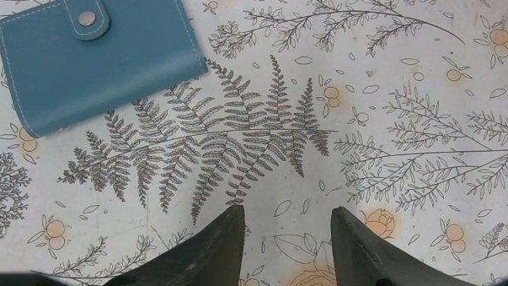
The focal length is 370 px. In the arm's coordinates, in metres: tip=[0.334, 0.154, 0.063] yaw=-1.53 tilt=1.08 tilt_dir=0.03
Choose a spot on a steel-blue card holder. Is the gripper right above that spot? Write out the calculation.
Steel-blue card holder: pixel (98, 48)
Going straight down, the gripper lands at: (286, 223)
Error right in the image ~ -0.105 m
Error up in the image ~ 0.095 m
Image right, in the arm's axes = (cos(yaw), sin(yaw)) = (cos(-1.53), sin(-1.53)) = (0.041, -0.999)
Image up, in the arm's axes = (-sin(yaw), cos(yaw)) = (0.999, 0.041)
Move = error right * image right + error up * image up = -0.105 * (0.041, -0.999) + 0.095 * (0.999, 0.041) = (0.091, 0.109) m
Target = tip + move = (0.334, 0.154) + (0.091, 0.109) = (0.425, 0.263) m
Distance to move = sqrt(0.091**2 + 0.109**2) = 0.142 m
Lined up (within 0.02 m)? 0.142 >= 0.02, so no
